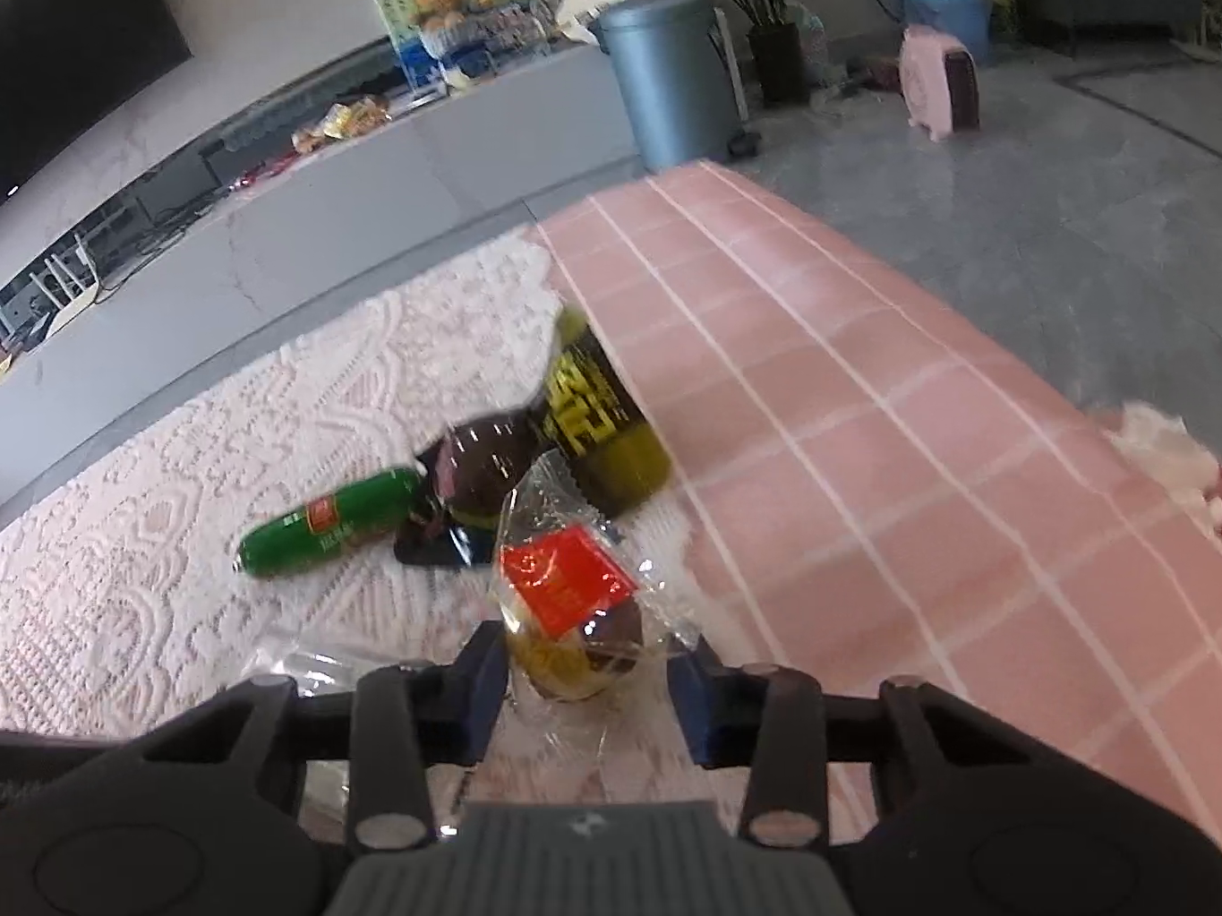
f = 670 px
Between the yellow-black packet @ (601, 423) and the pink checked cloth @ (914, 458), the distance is 10 cm.
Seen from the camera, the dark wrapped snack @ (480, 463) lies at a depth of 21 cm.
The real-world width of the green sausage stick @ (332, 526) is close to 2 cm.
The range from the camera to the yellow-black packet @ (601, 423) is 21 cm.
